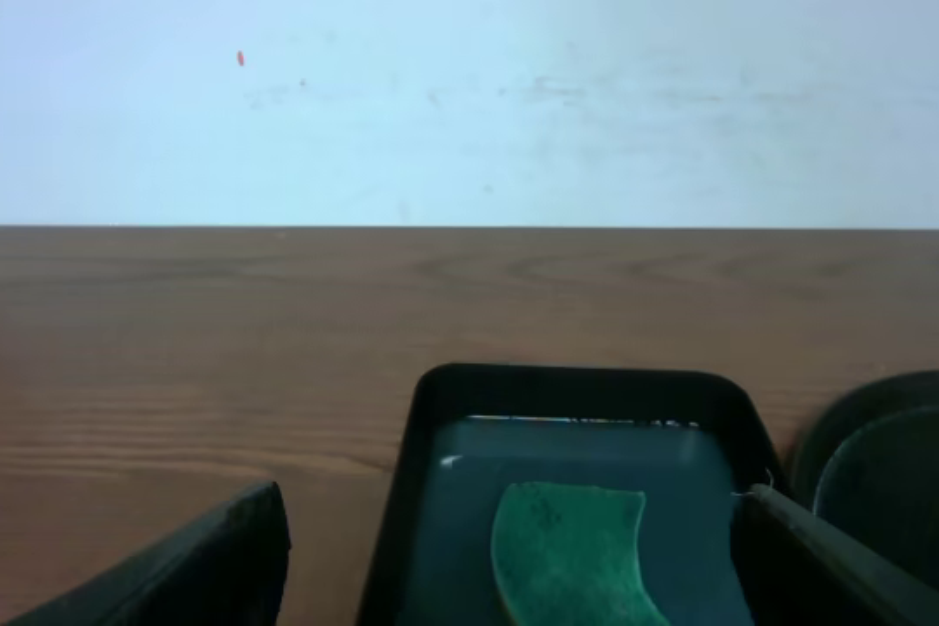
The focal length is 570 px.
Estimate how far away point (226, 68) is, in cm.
52.2
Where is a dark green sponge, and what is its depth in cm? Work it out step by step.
Position in the image: (564, 527)
Endpoints: (492, 553), (637, 553)
Size in pixels = 637 - 492 = 145 px
Actual size ≈ 6.1 cm
Depth = focal length * actual size / size in pixels = 570 * 6.1 / 145 = 24.0 cm
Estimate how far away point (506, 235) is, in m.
0.583
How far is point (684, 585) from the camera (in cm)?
25.5
